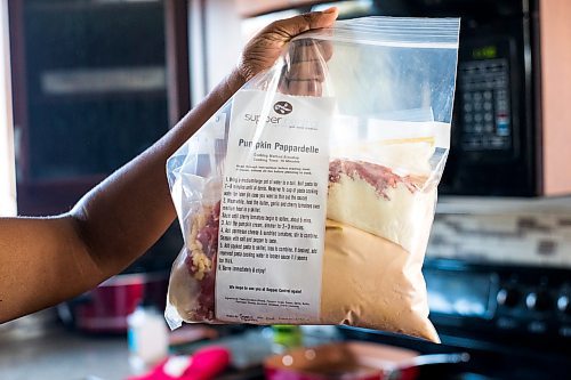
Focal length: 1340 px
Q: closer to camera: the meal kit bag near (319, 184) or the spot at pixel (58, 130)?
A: The meal kit bag near (319, 184)
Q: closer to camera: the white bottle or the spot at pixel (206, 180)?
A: The spot at pixel (206, 180)
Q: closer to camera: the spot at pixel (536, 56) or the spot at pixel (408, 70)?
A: The spot at pixel (408, 70)
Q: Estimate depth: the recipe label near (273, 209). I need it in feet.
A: 4.3 ft
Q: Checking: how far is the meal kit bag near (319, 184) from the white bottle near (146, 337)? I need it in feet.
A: 3.9 ft
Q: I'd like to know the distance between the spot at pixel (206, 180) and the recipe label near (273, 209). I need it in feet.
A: 0.3 ft
